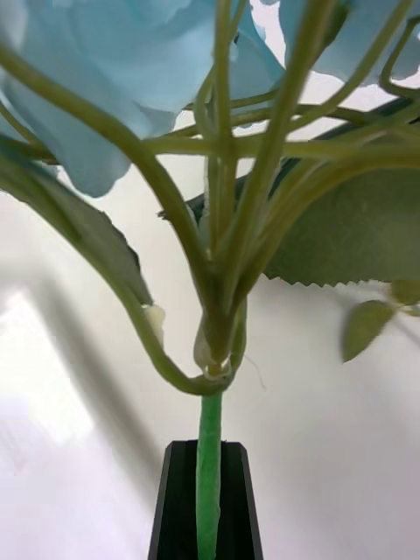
Operator: Please tell me the depth of the spot at pixel [44, 528] as seen from the camera. I need it in mm.
Robot: ~245 millimetres
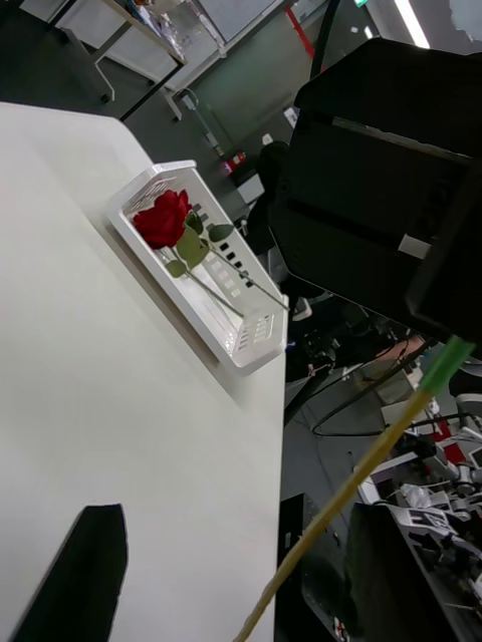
Operator: Please tell me the depth of the green stem at [214, 294] as seen from the camera. I need it in mm.
Robot: ~828 millimetres
